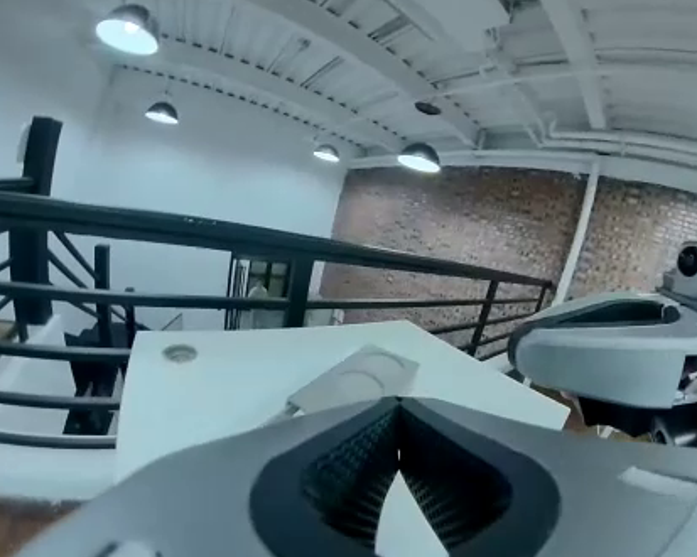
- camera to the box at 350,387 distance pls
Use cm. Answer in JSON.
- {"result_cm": 36.3}
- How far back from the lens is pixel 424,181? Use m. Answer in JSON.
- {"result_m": 4.402}
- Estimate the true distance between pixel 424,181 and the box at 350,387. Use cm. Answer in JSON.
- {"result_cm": 470.3}
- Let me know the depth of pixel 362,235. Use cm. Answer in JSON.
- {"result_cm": 586.9}
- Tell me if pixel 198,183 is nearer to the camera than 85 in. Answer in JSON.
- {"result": false}
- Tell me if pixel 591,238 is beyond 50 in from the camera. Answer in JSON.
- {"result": true}
